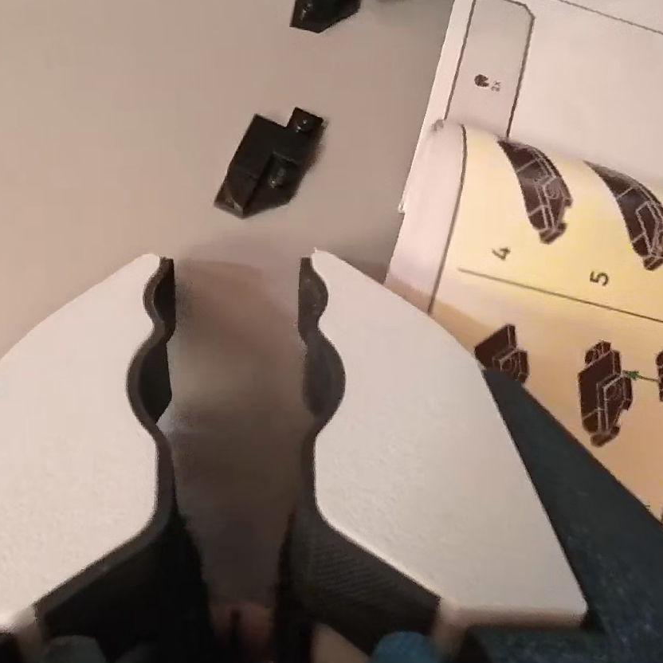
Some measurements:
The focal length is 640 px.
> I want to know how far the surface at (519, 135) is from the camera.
17.2 centimetres.
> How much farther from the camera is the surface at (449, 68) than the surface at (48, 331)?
7.5 centimetres.
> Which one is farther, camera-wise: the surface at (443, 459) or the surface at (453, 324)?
The surface at (453, 324).
